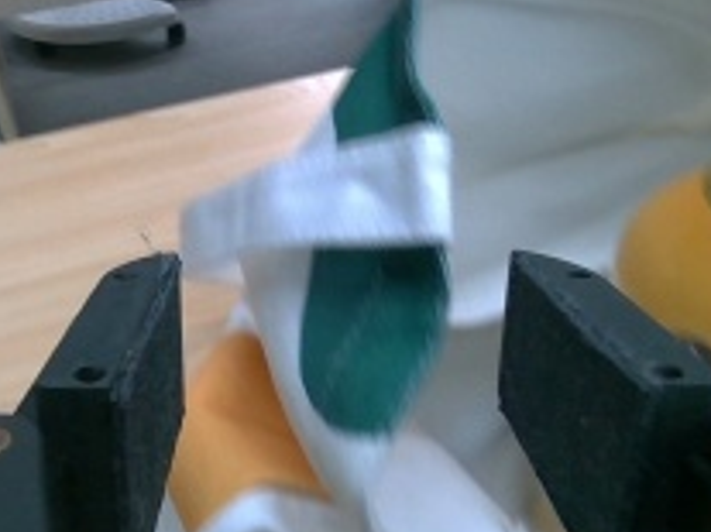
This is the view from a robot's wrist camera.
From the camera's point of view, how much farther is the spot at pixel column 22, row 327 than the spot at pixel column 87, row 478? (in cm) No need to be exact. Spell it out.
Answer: twenty-four centimetres
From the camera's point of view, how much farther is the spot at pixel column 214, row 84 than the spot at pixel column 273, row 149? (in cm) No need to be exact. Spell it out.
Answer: one hundred twenty-nine centimetres
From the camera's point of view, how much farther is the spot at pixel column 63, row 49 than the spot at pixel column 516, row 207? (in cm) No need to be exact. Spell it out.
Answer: one hundred sixty centimetres
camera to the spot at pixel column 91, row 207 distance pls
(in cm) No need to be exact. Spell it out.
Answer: thirty-eight centimetres
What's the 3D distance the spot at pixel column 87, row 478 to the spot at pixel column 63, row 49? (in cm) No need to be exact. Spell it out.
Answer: two hundred centimetres
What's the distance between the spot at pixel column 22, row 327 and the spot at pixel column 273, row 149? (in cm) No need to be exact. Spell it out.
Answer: eighteen centimetres
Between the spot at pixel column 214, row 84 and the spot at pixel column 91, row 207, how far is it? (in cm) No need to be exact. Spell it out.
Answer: one hundred forty centimetres
